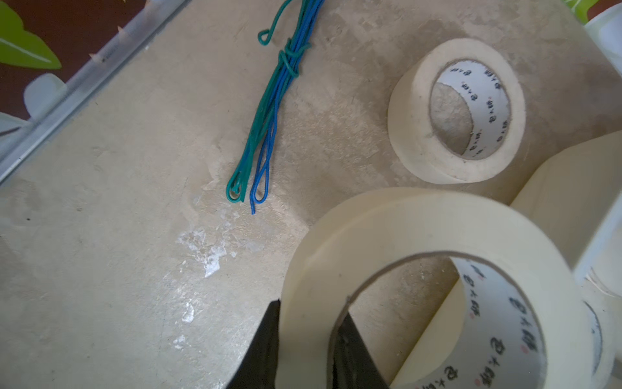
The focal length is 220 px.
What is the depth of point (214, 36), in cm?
19.1
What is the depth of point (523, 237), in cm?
7.4
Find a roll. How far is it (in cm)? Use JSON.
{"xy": [463, 64], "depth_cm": 19.1}
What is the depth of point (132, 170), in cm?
17.9
